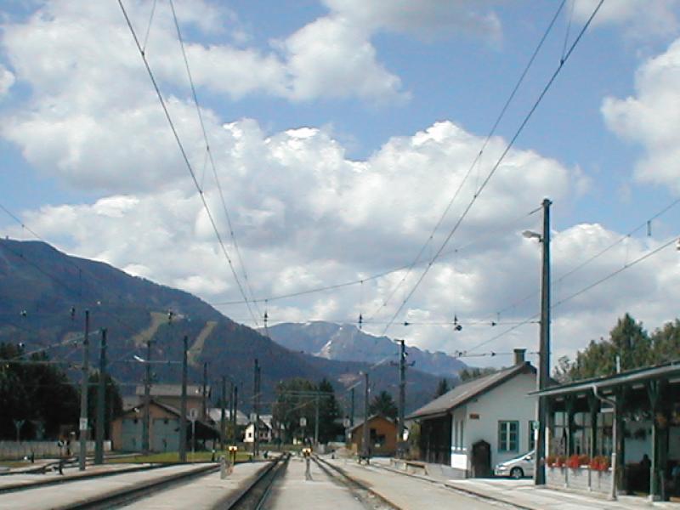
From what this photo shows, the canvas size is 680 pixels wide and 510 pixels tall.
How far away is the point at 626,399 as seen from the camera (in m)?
33.8

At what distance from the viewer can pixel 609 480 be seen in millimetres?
33688

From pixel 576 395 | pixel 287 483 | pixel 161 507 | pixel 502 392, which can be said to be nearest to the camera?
pixel 161 507

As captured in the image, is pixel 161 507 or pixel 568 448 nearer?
pixel 161 507

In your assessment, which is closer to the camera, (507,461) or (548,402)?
(548,402)

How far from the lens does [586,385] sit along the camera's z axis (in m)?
34.3

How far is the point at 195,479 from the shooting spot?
46906 mm

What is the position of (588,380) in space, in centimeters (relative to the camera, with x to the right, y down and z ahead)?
(766, 386, 3616)

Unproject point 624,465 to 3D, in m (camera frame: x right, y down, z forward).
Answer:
(8.08, 5.98, 33.34)

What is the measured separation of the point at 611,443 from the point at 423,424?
41.5 m

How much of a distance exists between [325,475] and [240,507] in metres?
26.2

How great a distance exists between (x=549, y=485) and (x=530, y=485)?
161 centimetres

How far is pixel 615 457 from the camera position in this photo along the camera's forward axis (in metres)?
32.4

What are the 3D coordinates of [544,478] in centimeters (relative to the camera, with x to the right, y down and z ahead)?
(715, 780, 4103)

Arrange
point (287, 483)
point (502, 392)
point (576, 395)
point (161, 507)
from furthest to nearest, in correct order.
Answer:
point (502, 392) → point (287, 483) → point (576, 395) → point (161, 507)

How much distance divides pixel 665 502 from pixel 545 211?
12996 mm

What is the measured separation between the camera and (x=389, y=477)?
180 ft

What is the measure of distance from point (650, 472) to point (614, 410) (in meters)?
2.35

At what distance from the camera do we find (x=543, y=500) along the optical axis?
33062mm

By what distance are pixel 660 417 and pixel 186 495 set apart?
1335 centimetres

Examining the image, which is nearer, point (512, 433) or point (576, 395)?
point (576, 395)

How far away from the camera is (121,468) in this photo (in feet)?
184

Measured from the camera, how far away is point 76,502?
27875 mm
